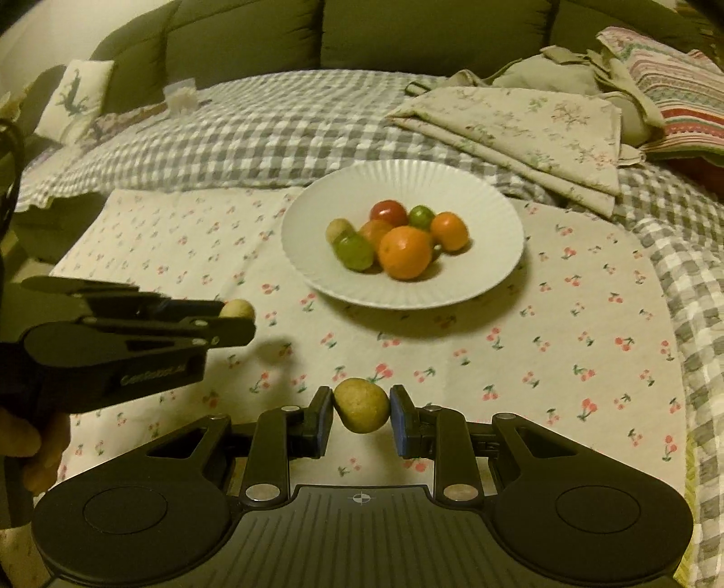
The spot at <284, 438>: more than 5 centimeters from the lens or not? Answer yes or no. yes
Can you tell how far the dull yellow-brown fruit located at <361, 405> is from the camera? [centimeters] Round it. 13 centimeters
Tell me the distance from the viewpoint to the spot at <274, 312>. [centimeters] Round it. 27 centimeters
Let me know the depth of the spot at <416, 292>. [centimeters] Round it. 24 centimeters
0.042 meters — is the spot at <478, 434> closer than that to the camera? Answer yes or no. no
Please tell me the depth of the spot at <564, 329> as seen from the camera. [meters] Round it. 0.23 meters
